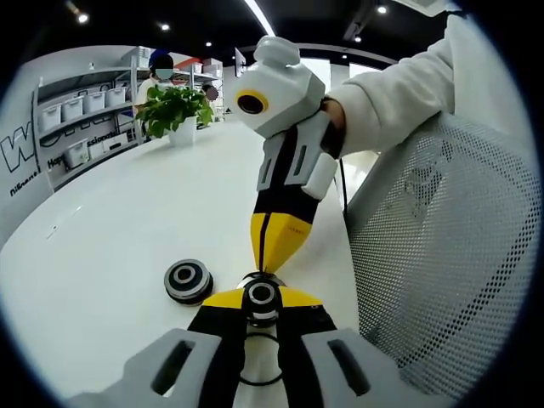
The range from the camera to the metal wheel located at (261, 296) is 5 in.
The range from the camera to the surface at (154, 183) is 14 in.
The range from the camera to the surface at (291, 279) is 6 in.
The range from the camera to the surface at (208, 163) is 18 in.
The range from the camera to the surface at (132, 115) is 77 in.
